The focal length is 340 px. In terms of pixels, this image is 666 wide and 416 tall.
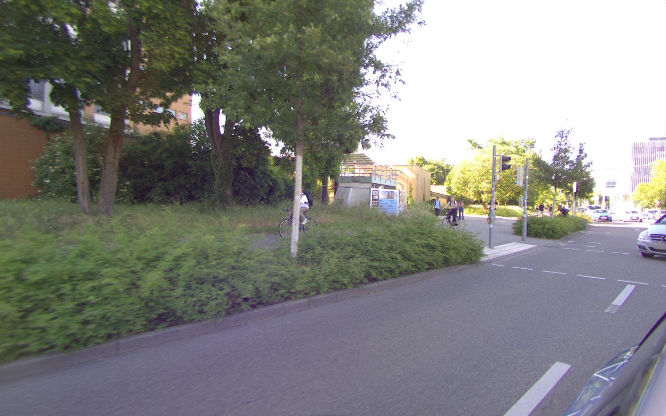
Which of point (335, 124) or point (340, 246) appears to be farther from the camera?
point (340, 246)

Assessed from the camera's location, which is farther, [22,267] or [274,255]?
[274,255]

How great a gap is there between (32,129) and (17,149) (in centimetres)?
127

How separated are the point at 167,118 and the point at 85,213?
4.24 m

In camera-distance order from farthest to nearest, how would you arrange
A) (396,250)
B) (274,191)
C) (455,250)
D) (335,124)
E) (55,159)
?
(274,191) → (55,159) → (455,250) → (396,250) → (335,124)

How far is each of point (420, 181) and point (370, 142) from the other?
42290mm

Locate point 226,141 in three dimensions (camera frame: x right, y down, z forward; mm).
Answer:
(-3638, -2137, 12275)

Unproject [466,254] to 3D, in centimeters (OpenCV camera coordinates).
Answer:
(320, 112, 801)

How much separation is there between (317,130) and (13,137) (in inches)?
778

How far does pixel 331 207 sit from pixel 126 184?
11.9 metres

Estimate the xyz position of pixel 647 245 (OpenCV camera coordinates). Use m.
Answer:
(9.84, 1.23, 10.64)

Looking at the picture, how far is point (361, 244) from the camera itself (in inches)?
264

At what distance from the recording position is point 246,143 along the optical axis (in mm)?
13387

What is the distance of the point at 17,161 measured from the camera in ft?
57.4

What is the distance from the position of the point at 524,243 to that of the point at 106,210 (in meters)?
15.5

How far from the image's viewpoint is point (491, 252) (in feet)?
35.0

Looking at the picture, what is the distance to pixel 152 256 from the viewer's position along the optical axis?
4299 millimetres

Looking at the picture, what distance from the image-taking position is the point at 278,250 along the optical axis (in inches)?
247

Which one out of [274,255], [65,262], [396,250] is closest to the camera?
[65,262]

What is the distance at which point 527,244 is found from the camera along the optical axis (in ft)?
42.4

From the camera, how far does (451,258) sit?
25.8 feet

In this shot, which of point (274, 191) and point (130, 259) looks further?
point (274, 191)

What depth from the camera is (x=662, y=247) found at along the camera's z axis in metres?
10.4
